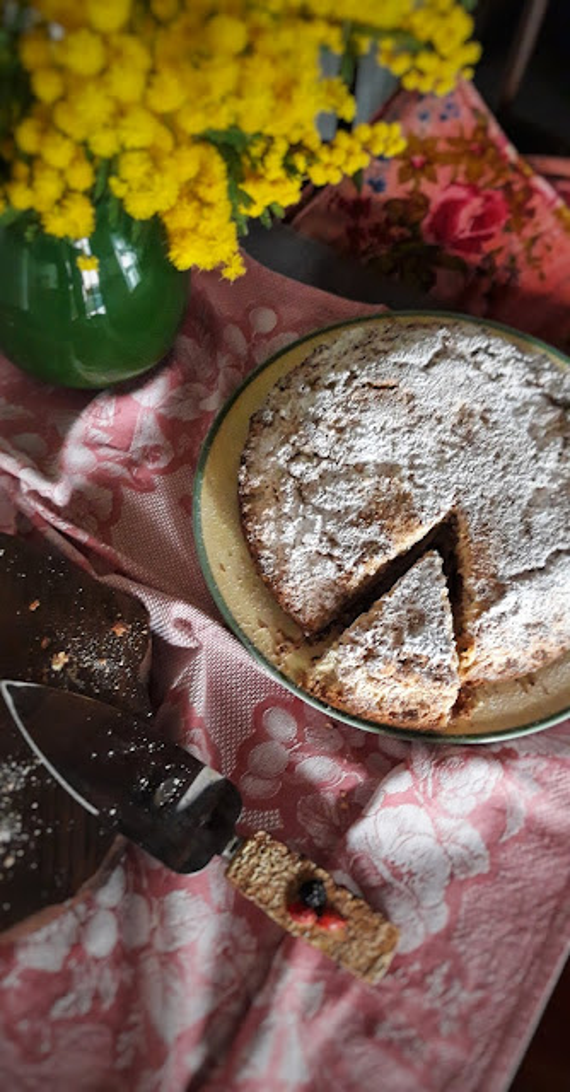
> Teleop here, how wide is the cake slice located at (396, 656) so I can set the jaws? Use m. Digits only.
0.08
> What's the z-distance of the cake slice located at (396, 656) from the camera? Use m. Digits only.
0.73
